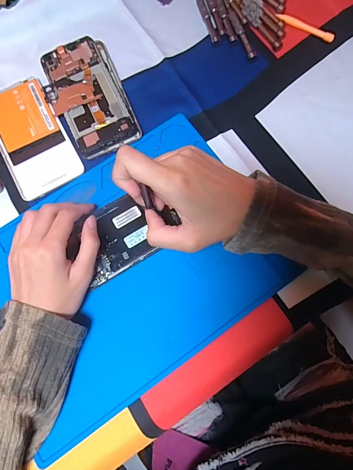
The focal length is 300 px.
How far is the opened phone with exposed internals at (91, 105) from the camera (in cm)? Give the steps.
Opposite edges: (64, 44), (110, 152)
Physical size across the line of sight ≈ 14.0 cm
Apparent size = √((110 − 64)² + (152 − 44)²) = 117 px
Distance from the camera = focal length × physical size / apparent size = 300 × 14.0 / 117 = 35.9 cm
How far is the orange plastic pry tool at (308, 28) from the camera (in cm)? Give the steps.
Opposite edges: (275, 15), (334, 39)
Physical size across the line of sight ≈ 8.0 cm
Apparent size = √((334 − 275)² + (39 − 15)²) = 64 px
Distance from the camera = focal length × physical size / apparent size = 300 × 8.0 / 64 = 37.5 cm
